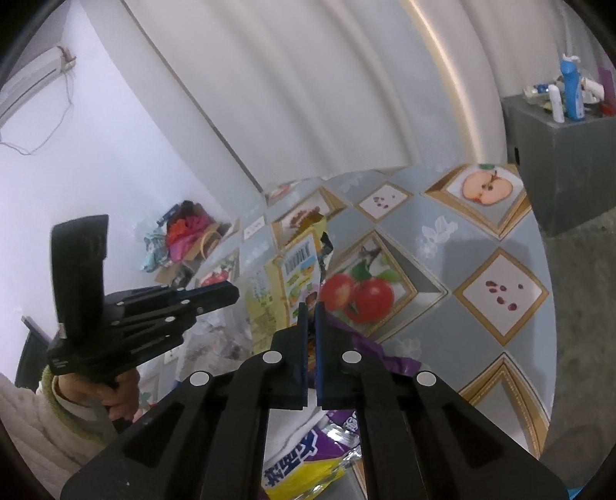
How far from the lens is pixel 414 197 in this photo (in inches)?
11.11

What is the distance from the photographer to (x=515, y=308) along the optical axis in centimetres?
13.4

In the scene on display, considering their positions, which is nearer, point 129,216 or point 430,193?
point 430,193

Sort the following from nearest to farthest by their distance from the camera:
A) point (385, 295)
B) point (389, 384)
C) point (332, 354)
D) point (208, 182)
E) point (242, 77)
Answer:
1. point (389, 384)
2. point (332, 354)
3. point (385, 295)
4. point (242, 77)
5. point (208, 182)

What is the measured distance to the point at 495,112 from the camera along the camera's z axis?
546mm

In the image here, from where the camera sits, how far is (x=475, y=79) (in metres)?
0.50

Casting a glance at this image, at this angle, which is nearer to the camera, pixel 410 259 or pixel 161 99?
pixel 410 259

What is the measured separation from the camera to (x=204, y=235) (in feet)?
3.77

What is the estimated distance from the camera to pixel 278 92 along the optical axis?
3.002ft

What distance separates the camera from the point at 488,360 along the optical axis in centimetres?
12.4

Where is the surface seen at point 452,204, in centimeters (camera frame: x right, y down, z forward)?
(15.5, -5.6, 23.8)

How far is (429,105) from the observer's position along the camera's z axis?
689mm

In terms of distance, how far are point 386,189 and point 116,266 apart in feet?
5.75

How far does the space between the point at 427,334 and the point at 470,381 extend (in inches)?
2.12

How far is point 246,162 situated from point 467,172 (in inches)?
49.02

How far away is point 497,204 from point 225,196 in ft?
4.15

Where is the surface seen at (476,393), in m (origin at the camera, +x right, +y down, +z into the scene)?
(0.109, 0.096, 0.114)

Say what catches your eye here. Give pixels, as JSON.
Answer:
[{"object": "carton", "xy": [297, 285]}]
